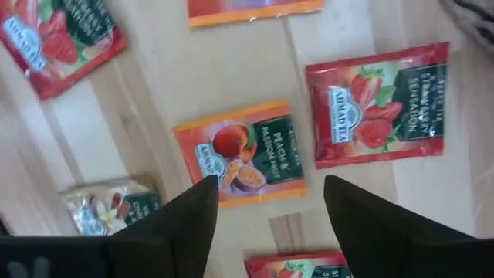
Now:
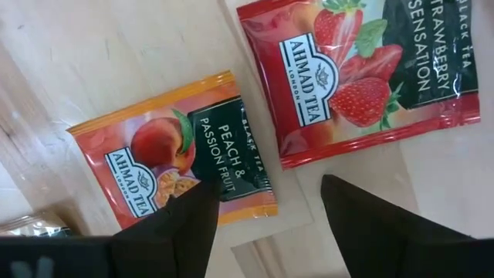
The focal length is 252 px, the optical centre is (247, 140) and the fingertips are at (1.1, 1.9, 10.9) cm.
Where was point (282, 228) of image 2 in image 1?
[309, 208]
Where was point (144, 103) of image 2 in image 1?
[226, 114]
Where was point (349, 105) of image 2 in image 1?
[365, 134]
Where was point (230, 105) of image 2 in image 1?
[283, 120]
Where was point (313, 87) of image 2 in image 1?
[345, 120]
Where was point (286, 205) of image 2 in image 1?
[314, 191]
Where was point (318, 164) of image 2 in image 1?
[340, 168]
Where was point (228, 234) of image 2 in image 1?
[268, 208]
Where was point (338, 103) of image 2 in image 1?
[359, 132]
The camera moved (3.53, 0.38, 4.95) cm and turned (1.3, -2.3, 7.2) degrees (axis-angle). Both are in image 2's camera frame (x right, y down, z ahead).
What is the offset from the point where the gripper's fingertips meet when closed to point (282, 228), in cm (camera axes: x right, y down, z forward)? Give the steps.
In image 1: (309, 208)
Lens distortion: small
With the camera's turn undone = (309, 208) rotated by (-1.3, 2.3, -7.2) degrees = (329, 206)
Disparity in x = 329 − 282 = 47 px
Pixels from centre = 329 − 247 = 82 px
Depth = (focal length × move right − pixels from centre × move ahead) ÷ disparity = (252 × 3.53 − 82 × 4.95) ÷ 47 = (889.56 − 405.9) ÷ 47 = 483.66 ÷ 47 = 10.3 cm
Right of the camera = (x − centre x) × depth ÷ focal length = (282 − 247) × 10.3 ÷ 252 = 1.4 cm
Down from the camera = (y − centre y) × depth ÷ focal length = (228 − 140) × 10.3 ÷ 252 = 3.6 cm
Offset = (right, down, depth) − fingertips = (1.4, 3.6, 10.3) − (1.1, 1.9, 10.9) = (0.3, 1.7, -0.6) cm
Between the fingers? maybe
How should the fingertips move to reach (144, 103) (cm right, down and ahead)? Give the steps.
In image 1: (226, 114)
Lens distortion: small
With the camera's turn undone = (226, 114) rotated by (-1.3, 2.3, -7.2) degrees = (233, 122)
Disparity in x = 233 − 144 = 89 px
Pixels from centre = 233 − 247 = -14 px
Depth = (focal length × move right − pixels from centre × move ahead) ÷ disparity = (252 × 3.53 − (-14) × 4.95) ÷ 89 = (889.56 − (-69.3)) ÷ 89 = 958.86 ÷ 89 = 10.8 cm
Right of the camera = (x − centre x) × depth ÷ focal length = (144 − 247) × 10.8 ÷ 252 = -4.4 cm
Down from the camera = (y − centre y) × depth ÷ focal length = (103 − 140) × 10.8 ÷ 252 = -1.6 cm
Offset = (right, down, depth) − fingertips = (-4.4, -1.6, 10.8) − (1.1, 1.9, 10.9) = (-5.5, -3.5, -0.1) cm
Between the fingers? no
